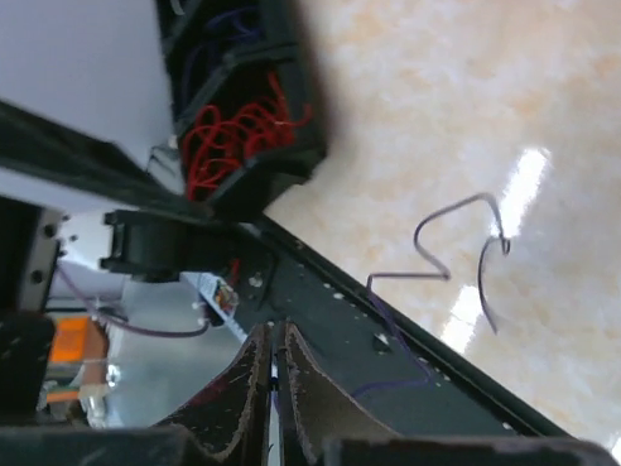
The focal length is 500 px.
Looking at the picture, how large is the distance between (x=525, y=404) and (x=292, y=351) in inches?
10.62

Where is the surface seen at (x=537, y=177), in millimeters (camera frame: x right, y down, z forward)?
(148, -36, 331)

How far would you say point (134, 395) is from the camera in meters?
0.814

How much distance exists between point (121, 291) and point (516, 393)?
731mm

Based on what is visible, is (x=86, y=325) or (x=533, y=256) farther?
(x=86, y=325)

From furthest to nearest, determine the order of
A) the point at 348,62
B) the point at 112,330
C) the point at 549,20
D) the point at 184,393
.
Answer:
the point at 112,330, the point at 184,393, the point at 348,62, the point at 549,20

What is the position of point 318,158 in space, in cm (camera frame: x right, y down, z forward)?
(0.7, -7.1, 48.1)

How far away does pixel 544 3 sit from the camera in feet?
1.109

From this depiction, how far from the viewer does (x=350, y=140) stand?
0.467m

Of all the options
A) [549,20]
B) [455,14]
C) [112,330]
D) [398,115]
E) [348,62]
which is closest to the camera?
[549,20]

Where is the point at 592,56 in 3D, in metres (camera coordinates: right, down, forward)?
(0.171, -0.107, 0.312)

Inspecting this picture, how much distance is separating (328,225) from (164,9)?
39.2cm

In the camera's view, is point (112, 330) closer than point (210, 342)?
No

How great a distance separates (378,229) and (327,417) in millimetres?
362

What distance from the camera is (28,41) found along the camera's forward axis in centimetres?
66.9

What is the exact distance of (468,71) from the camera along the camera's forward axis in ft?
1.237

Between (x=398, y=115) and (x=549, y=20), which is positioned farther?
(x=398, y=115)

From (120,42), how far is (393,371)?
0.624 meters

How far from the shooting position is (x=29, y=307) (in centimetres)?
20.1

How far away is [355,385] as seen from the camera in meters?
0.430

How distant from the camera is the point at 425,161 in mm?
400

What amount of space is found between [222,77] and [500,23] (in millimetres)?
260

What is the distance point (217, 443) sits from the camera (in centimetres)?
6.2
